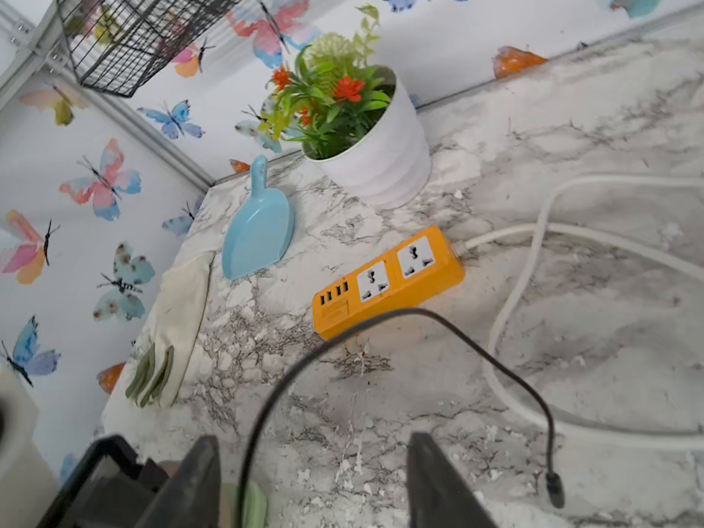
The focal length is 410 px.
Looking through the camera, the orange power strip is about 15 inches away.
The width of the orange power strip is 2 inches.
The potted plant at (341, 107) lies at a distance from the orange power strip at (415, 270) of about 6 inches.
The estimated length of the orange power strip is 6 inches.
